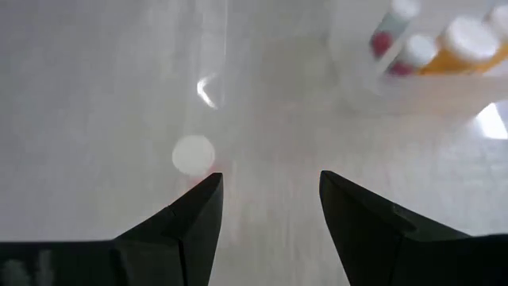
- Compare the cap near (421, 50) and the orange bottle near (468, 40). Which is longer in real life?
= orange bottle
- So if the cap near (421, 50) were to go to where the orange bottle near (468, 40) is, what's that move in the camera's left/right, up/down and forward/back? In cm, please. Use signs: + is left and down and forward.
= (-3.9, -0.8, +0.1)
